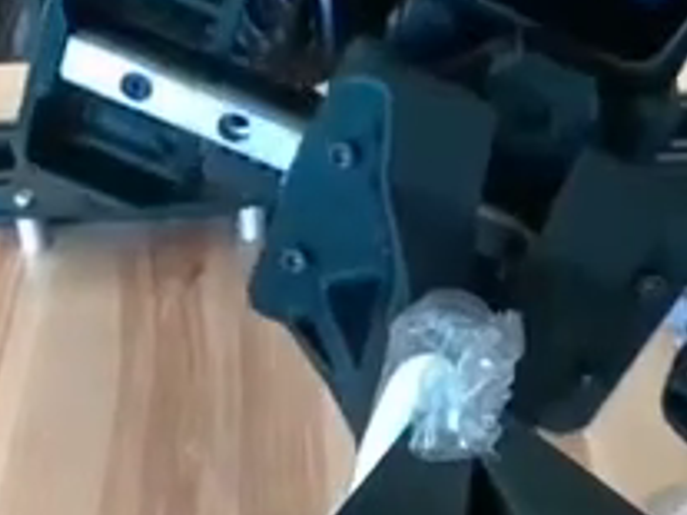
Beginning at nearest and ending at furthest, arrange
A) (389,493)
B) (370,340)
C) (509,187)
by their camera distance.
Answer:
(389,493), (370,340), (509,187)

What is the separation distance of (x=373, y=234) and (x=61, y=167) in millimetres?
72

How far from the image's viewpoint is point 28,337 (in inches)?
18.51

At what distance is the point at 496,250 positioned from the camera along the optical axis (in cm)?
20.7

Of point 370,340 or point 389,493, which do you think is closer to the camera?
point 389,493

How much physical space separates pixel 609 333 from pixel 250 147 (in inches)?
3.01

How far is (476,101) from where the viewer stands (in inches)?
7.36

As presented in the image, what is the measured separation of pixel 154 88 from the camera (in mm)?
206

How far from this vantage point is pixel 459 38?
213 millimetres

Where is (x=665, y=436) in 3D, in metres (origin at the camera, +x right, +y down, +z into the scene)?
(0.125, 0.070, 0.414)

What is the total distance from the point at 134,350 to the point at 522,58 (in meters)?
0.29

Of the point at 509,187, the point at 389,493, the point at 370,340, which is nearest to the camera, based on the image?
the point at 389,493

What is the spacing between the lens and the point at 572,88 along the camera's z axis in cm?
20.4

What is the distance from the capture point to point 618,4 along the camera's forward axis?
20.2 centimetres

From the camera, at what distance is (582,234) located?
0.612 feet

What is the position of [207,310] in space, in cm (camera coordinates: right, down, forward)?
(-6.0, 2.4, 48.2)

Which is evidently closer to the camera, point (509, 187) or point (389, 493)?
point (389, 493)

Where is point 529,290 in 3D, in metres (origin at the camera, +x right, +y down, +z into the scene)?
(0.033, 0.006, 0.191)

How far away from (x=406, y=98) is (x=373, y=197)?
19mm

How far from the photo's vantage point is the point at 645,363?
450mm

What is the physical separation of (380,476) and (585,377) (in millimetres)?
121

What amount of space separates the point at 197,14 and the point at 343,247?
5.3cm
